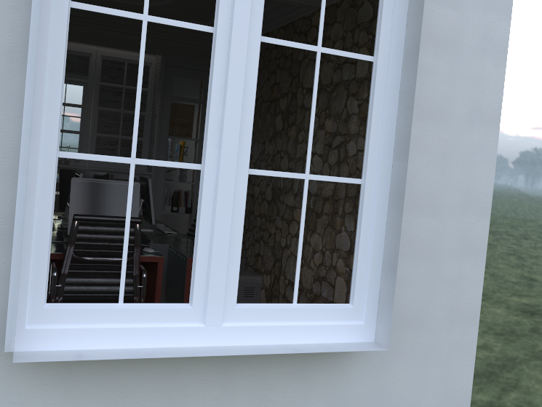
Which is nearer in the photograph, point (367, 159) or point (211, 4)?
point (367, 159)

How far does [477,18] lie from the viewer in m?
3.13

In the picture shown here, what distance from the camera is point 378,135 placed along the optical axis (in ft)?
9.36

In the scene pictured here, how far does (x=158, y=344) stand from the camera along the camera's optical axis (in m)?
2.57

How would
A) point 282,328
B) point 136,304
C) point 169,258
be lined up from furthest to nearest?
point 169,258 → point 282,328 → point 136,304

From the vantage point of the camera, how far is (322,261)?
16.5ft

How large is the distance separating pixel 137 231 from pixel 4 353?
176cm

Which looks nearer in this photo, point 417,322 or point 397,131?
point 397,131

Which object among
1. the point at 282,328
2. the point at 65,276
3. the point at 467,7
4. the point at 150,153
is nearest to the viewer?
the point at 282,328

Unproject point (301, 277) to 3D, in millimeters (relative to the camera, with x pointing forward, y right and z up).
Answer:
(5377, 257, -612)

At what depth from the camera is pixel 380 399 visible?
3.12m

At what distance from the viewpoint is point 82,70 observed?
26.5 ft

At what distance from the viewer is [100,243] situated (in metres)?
4.16

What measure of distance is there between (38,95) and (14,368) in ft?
3.40

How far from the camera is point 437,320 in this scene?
3.20 meters

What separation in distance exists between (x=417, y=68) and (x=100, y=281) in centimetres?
255

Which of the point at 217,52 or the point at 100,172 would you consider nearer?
the point at 217,52

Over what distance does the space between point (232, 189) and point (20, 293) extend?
866mm

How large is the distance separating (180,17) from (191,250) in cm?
339

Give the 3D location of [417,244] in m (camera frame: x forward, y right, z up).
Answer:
(3.12, 0.72, -0.20)

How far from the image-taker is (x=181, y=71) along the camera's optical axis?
26.7 feet

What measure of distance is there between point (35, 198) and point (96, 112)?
6065 millimetres

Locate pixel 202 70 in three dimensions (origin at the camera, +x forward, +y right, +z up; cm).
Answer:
(825, -87, 169)
